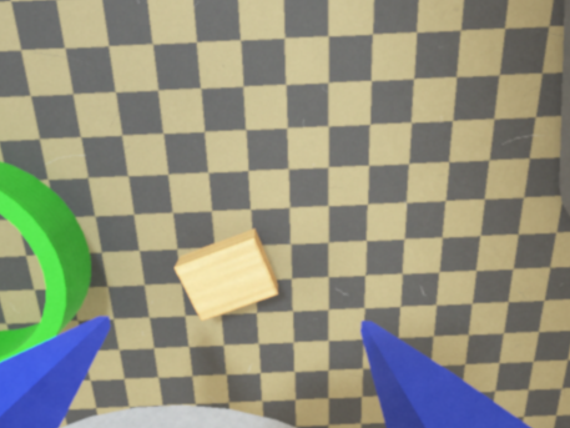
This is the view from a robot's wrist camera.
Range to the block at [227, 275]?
Around 16.6 cm.
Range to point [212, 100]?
Around 15.9 cm.
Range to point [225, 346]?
Around 19.2 cm.
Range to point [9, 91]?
Around 15.4 cm.
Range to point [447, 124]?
Around 16.6 cm.
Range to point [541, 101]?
Around 16.5 cm.
